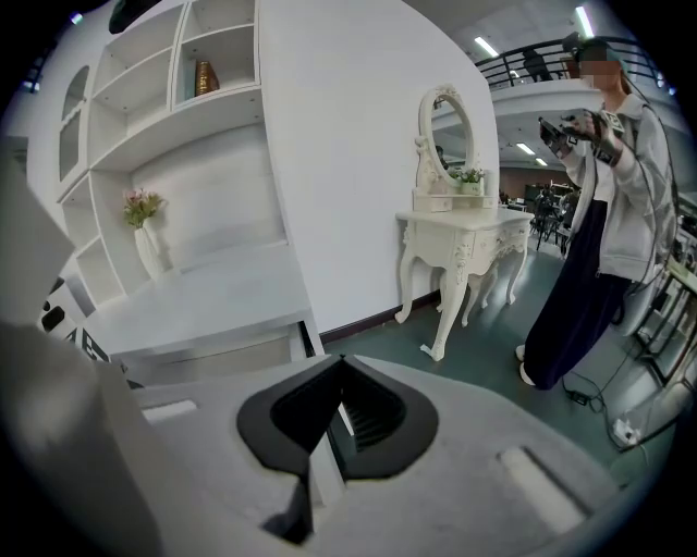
1. How far does the spot at pixel (395,155) lie from the point of view of this shot?
74.7 centimetres
2. Give the depth of the spot at pixel (261,292) relative to the camera.
25.7 centimetres
3. Not the pixel distance, the real one: how far is the spot at pixel (205,330) from the spot at pixel (395,155)?
102.0 centimetres
4. Next, the distance between the spot at pixel (445,360) and the spot at pixel (240,249).
119.0 centimetres
5. closer to camera: the spot at pixel (475,324) or the spot at pixel (205,330)?
The spot at pixel (205,330)
6. The spot at pixel (427,248) is how far from the camera?
77.5 centimetres
